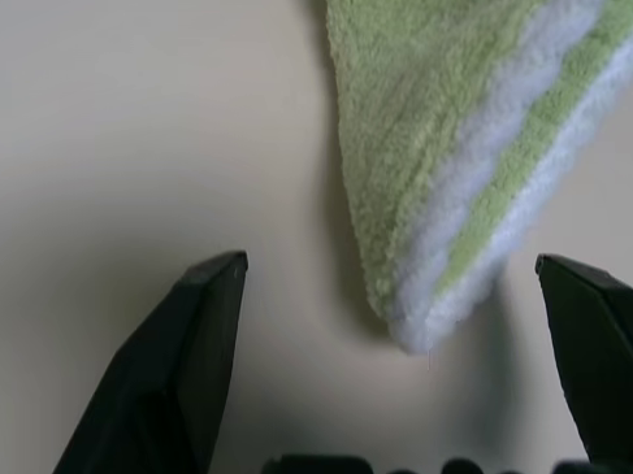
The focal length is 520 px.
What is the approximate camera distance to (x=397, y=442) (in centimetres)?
12.7

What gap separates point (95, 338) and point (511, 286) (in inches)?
4.37

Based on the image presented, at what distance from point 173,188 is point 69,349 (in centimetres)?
4.6

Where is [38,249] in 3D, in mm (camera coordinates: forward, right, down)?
(130, -68, 3)

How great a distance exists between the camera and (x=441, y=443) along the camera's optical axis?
5.10 inches

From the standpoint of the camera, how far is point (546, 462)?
135 millimetres

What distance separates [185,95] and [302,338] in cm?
7.9

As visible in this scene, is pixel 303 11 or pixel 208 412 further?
pixel 303 11

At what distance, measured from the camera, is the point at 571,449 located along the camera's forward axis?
137 mm

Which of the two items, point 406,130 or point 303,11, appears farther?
point 303,11

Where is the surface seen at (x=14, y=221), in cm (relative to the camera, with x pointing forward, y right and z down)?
(13.1, -7.5, -0.4)

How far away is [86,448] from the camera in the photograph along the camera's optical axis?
0.07 m

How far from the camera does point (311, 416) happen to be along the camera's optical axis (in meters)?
0.12

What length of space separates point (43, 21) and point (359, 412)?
0.482 ft

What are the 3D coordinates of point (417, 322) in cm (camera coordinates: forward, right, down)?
(11.7, 2.3, 2.0)

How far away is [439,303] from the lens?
11.8 cm

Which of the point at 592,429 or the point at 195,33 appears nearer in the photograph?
the point at 592,429

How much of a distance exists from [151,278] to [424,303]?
0.07 meters

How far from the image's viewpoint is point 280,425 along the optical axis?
122mm

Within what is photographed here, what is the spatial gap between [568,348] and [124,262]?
10.4cm

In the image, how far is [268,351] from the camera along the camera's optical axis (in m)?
0.13
